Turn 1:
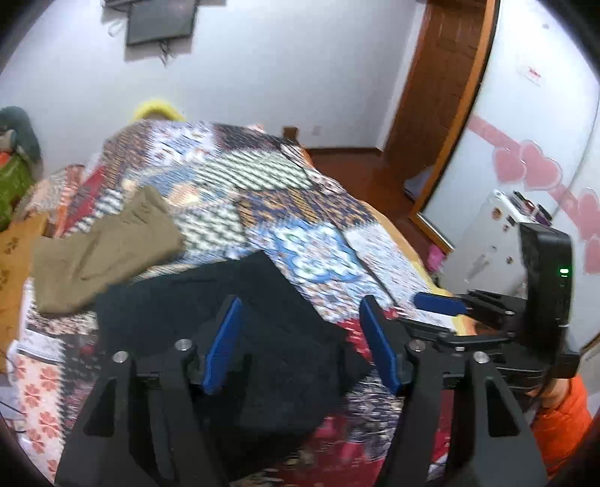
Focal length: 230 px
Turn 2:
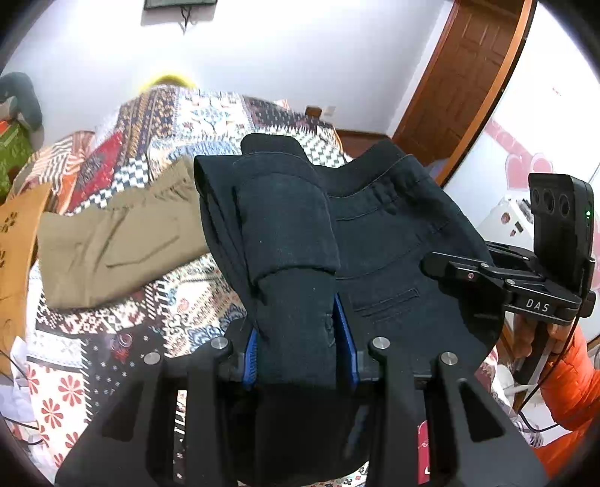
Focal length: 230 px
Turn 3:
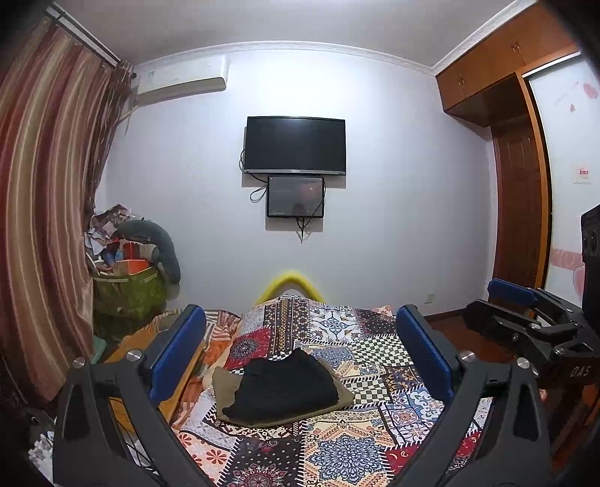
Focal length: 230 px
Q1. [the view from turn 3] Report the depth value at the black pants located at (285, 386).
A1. 0.444m from the camera.

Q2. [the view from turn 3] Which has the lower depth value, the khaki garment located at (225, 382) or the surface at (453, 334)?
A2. the khaki garment located at (225, 382)

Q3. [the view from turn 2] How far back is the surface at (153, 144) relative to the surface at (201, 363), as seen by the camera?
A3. It's 0.314m deeper.

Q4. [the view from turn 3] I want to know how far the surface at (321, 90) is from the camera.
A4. Looks like 1.562m.

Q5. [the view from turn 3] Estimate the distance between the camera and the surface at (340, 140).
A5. Looks like 1.560m.

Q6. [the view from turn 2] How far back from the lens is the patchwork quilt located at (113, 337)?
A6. The camera is 0.191m from the patchwork quilt located at (113, 337).

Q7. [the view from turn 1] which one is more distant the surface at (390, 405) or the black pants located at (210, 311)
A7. That's the black pants located at (210, 311).

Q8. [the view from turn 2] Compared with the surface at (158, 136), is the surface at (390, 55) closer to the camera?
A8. No.

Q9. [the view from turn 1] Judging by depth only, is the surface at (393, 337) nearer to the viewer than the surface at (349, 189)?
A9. Yes.

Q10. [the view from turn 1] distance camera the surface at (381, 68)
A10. About 1.553m from the camera.

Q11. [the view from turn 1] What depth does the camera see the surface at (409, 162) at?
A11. It's 1.922m away.

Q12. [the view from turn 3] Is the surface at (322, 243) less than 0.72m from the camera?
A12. No.

